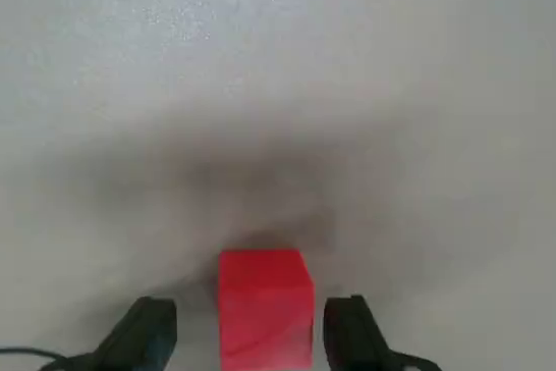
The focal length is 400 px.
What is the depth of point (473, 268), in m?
0.19
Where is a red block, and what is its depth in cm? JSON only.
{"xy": [265, 284], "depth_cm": 13.9}
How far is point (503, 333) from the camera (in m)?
0.20
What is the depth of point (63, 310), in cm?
16.7
